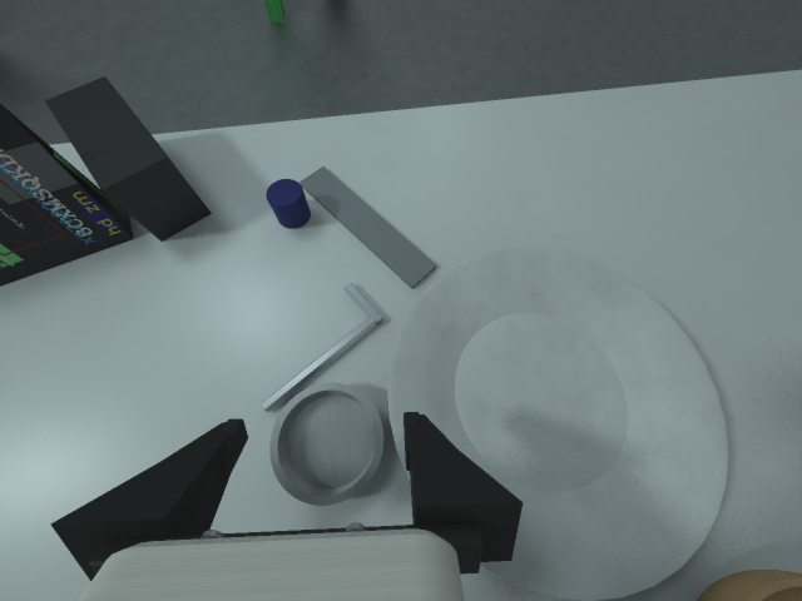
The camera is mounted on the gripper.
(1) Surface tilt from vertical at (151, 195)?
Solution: about 0°
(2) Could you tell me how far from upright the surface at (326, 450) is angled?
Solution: about 90°
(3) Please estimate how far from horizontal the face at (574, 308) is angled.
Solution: about 25°
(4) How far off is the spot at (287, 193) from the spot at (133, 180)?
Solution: about 3 inches
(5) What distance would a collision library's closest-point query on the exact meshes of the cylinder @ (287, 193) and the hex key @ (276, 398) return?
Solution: about 2 inches
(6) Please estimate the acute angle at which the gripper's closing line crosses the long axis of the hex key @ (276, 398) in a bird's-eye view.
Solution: about 39°
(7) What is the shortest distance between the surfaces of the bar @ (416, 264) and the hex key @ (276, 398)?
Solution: about 1 inch
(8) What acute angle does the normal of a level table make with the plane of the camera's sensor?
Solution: about 67°
